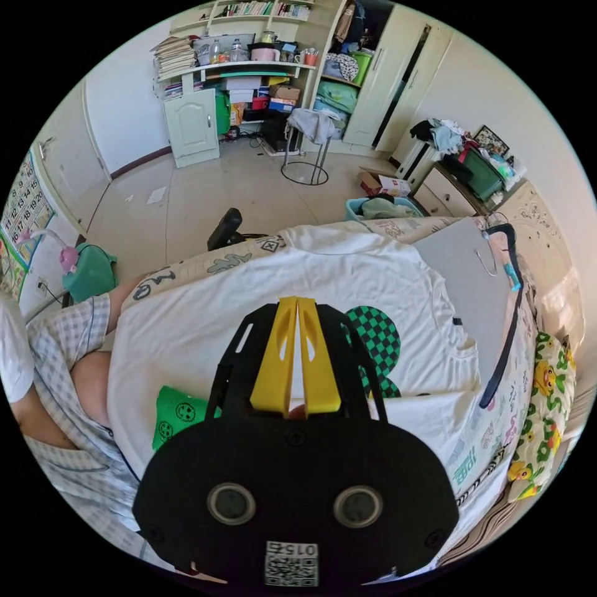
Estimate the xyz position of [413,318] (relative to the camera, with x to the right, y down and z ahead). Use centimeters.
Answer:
(23.2, 3.3, 31.3)

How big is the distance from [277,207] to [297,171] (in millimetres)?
552

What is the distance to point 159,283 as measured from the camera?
9.91 inches

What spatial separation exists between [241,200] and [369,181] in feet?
3.310

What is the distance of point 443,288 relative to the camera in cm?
35.4

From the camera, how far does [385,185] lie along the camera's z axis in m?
1.131

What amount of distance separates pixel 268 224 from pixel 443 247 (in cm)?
90.6

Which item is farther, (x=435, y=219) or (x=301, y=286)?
(x=435, y=219)

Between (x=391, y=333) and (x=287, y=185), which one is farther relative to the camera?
(x=287, y=185)

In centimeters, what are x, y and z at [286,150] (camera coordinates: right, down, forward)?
(-9.9, -120.7, 109.0)

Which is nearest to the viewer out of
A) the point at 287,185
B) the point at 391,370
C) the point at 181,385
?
the point at 181,385

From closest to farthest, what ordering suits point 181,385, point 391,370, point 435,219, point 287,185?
point 181,385
point 391,370
point 435,219
point 287,185

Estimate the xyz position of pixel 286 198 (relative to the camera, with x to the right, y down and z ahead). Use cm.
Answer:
(-9.2, -73.4, 111.0)

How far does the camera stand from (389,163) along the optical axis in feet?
5.709

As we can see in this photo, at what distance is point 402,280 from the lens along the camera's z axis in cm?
34.2

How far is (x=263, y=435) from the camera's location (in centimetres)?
4.5

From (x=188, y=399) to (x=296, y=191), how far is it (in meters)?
1.359

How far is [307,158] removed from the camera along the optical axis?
1386 mm

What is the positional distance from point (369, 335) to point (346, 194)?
1365mm

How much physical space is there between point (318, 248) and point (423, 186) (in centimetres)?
161.5

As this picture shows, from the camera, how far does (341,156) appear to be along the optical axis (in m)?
1.529

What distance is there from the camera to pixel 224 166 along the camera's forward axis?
3.878ft

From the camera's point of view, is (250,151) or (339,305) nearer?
(339,305)
